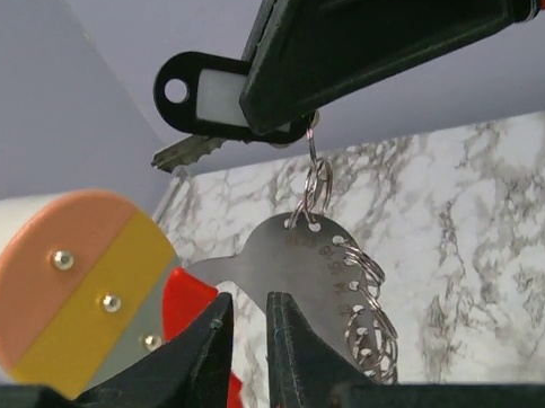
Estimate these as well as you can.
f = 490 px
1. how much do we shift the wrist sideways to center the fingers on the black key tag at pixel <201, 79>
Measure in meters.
left by 0.012
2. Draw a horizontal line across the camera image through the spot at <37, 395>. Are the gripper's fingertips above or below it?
above
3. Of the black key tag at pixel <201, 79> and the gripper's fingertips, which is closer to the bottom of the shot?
the gripper's fingertips
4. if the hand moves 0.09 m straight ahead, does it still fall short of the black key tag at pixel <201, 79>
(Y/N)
N
